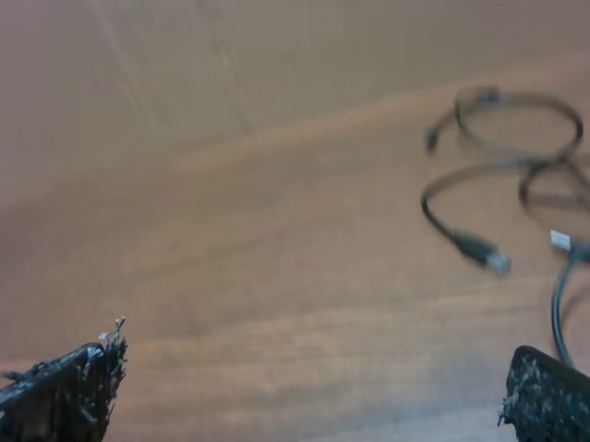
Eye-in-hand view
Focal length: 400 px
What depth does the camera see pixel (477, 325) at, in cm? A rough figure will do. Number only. 24
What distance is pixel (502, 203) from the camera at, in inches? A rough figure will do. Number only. 13
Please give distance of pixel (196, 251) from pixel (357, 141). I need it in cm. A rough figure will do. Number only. 23
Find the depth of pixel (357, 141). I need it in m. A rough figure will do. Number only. 0.48
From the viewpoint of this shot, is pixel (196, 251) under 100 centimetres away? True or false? true
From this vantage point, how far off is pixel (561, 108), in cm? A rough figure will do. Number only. 40
